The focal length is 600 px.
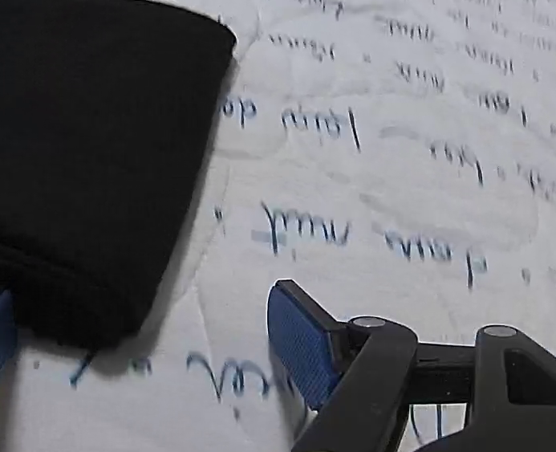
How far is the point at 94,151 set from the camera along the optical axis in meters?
0.178

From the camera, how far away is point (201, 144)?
20.0cm

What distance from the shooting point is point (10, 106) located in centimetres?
18.0

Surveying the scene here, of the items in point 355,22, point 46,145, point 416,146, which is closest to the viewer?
point 46,145

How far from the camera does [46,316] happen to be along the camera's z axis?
5.64 inches

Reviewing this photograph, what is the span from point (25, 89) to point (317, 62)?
0.147 m

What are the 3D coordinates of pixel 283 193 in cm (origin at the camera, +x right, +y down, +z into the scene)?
(0.2, -1.1, 21.2)

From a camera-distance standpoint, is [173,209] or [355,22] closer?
[173,209]

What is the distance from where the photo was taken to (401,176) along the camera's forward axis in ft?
0.774

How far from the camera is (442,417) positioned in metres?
0.143

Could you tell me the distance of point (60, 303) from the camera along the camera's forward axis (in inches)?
5.59

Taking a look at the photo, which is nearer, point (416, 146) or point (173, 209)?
point (173, 209)

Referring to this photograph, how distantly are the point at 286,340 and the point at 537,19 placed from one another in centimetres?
43.0

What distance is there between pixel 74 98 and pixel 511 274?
169 millimetres

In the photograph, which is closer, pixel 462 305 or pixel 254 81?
pixel 462 305

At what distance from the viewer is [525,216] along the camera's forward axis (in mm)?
240

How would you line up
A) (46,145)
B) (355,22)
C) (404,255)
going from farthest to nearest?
(355,22) > (404,255) > (46,145)

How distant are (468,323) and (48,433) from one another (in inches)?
5.15

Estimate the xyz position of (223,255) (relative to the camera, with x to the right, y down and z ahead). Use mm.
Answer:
(-17, 9, 185)

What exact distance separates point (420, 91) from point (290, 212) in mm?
126

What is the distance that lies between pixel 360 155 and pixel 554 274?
3.64 inches

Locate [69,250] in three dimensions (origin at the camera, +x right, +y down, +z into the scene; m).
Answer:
(-0.052, 0.007, 0.146)

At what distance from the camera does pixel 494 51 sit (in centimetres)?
36.2
